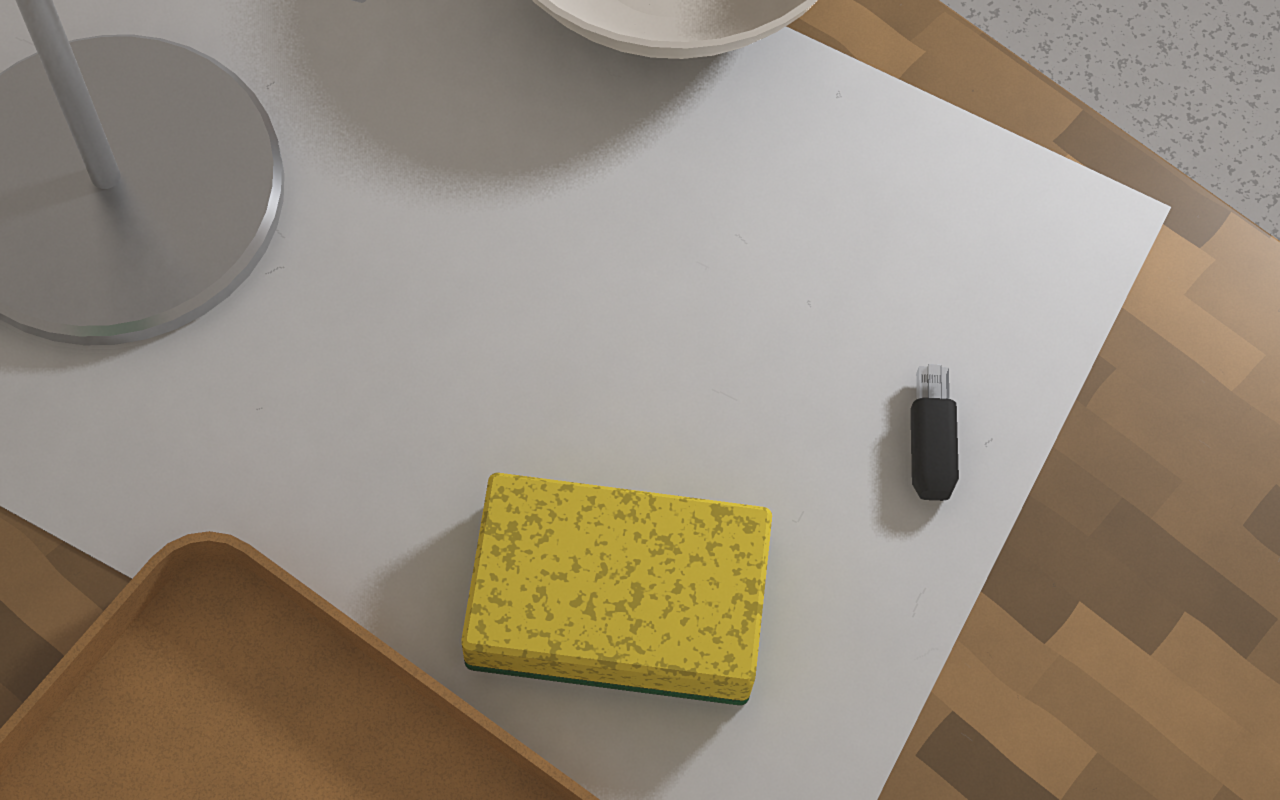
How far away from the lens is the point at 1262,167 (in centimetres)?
169.1

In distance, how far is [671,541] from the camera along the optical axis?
729mm

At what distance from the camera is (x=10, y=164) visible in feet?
2.621

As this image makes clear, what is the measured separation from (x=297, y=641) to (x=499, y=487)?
9.3 centimetres

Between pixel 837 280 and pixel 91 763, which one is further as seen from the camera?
pixel 837 280

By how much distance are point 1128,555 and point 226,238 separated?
368 millimetres

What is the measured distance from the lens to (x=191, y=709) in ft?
2.374

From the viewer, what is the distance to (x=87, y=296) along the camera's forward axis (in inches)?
30.58

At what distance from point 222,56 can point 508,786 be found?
0.331 metres

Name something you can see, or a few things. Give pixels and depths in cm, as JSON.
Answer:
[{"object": "plug", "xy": [934, 435], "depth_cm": 76.5}]

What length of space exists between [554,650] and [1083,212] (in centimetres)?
29.0

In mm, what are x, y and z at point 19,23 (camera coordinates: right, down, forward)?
(-259, -157, 842)

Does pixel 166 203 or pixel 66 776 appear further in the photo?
pixel 166 203

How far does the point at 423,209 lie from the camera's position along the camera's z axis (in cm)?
81.3

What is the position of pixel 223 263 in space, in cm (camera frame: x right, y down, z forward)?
(-16.2, -5.3, 78.5)

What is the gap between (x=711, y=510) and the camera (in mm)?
734

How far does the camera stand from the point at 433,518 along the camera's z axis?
760 millimetres

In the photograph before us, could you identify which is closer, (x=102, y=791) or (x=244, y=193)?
(x=102, y=791)
